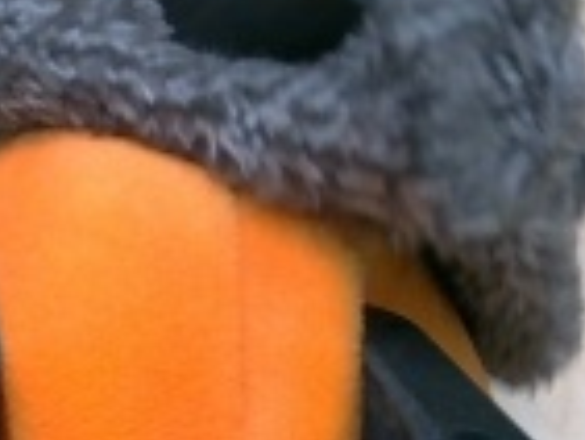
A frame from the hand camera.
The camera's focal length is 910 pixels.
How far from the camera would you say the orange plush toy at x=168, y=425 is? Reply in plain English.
Judging by eye, the orange plush toy at x=168, y=425 is 0.079 m from the camera.
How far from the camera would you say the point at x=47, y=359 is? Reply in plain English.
Judging by eye, the point at x=47, y=359 is 0.081 m from the camera.
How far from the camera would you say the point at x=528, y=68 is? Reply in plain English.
Judging by eye, the point at x=528, y=68 is 0.101 m from the camera.
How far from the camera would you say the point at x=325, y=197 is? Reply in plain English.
Judging by eye, the point at x=325, y=197 is 0.101 m from the camera.
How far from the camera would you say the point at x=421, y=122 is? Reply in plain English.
Judging by eye, the point at x=421, y=122 is 0.098 m from the camera.
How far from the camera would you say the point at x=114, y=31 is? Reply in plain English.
Judging by eye, the point at x=114, y=31 is 0.108 m from the camera.
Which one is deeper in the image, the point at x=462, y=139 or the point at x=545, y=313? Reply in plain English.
As for the point at x=545, y=313 and the point at x=462, y=139, the farther away is the point at x=545, y=313.
